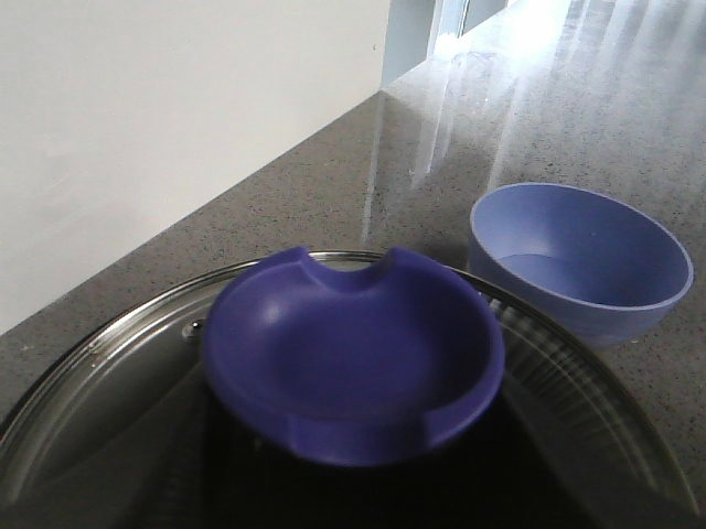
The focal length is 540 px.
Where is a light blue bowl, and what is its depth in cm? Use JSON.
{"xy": [571, 250], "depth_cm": 45.1}
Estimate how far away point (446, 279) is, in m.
0.111
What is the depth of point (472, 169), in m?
0.594
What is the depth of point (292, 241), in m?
0.454
